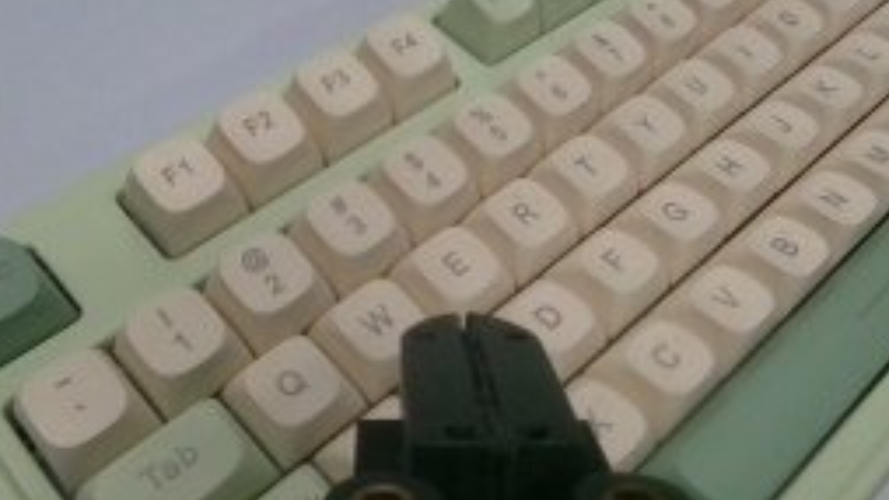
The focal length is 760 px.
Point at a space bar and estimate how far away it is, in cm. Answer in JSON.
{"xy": [754, 431], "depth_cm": 12.7}
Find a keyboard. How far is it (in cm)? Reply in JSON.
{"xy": [722, 145], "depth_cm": 16.0}
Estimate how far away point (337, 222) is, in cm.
14.0
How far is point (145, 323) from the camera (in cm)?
12.6
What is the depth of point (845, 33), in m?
0.19
